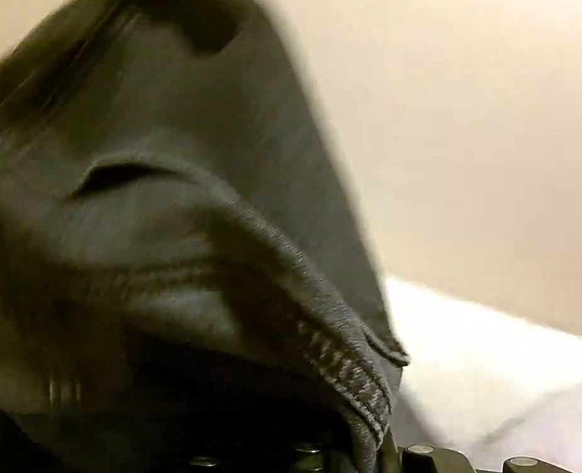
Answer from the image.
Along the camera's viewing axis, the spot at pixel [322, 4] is 0.650m out.
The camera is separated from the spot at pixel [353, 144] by 0.730m.
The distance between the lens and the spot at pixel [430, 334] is 0.708m.
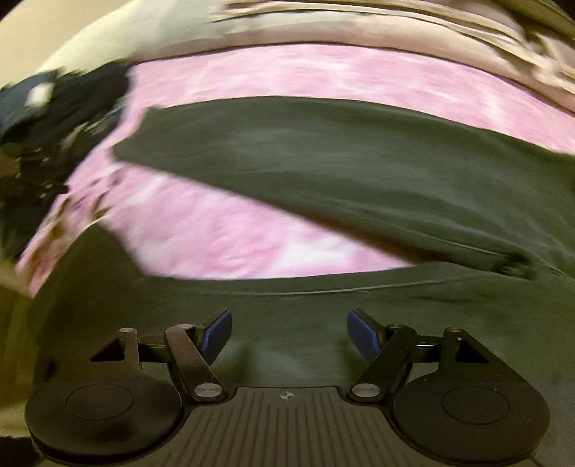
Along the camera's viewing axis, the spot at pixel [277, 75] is 0.407m out.
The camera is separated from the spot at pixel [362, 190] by 0.255m.
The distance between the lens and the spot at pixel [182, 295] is 0.246m.
